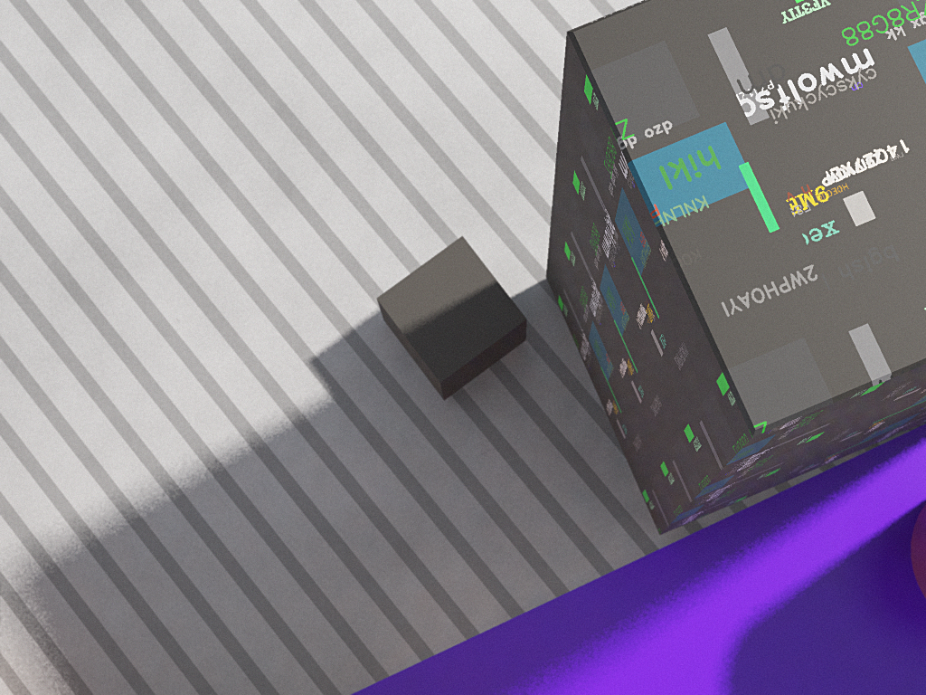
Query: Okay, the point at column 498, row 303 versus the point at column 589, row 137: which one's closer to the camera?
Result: the point at column 589, row 137
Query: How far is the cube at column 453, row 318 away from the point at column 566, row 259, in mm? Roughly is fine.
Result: 39 mm
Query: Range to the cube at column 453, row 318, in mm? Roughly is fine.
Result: 423 mm
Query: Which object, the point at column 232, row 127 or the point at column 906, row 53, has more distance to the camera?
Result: the point at column 232, row 127
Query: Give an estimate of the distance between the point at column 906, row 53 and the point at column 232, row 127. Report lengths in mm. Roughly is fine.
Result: 225 mm
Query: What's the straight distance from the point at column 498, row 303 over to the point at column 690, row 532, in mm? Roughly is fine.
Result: 76 mm
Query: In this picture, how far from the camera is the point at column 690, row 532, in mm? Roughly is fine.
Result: 437 mm
